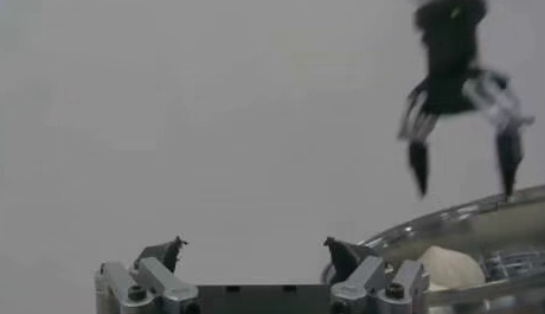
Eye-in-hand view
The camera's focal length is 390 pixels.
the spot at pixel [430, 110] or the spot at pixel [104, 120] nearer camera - The spot at pixel [430, 110]
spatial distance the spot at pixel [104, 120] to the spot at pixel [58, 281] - 11.1 inches
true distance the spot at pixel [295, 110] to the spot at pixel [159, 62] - 9.9 inches
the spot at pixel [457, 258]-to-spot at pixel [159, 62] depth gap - 9.0 inches
